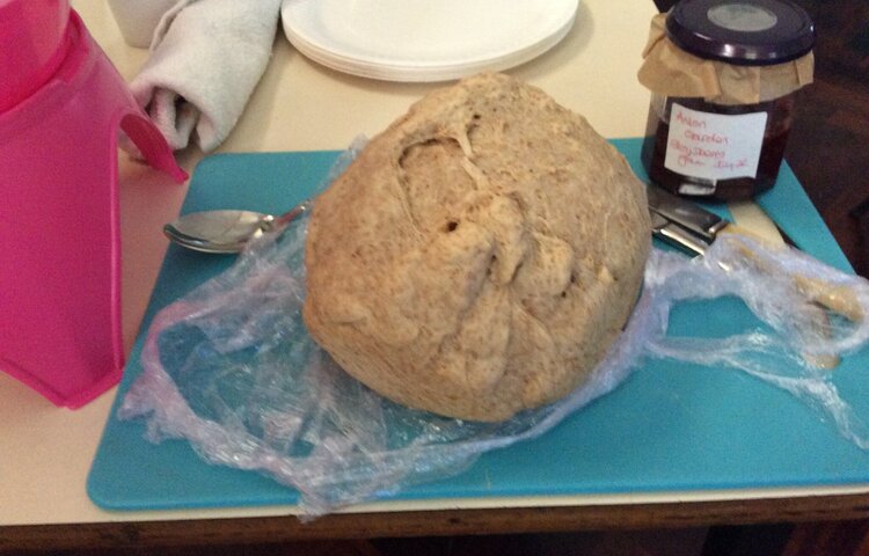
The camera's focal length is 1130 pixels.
- Checking: how far is the brown paper jar cover at [716, 74] from the bread crust at [477, 254] in cm?
- approx. 21 cm
- Camera-to-spot at pixel [567, 270] range in cm?
- approx. 56 cm
- Tell me if the brown paper jar cover at [716, 74] is nearer to the camera than 110 cm. (Y/N)
- Y
- Work out how far the metal spoon is from the camera's viewpoint. I need it in cm.
- approx. 69 cm
- Work out how far the handwritten jar label is from the camera's viewpoint. I need it in cm.
- approx. 68 cm
- Depth reading at the spot at pixel [80, 123] in cm?
- approx. 60 cm
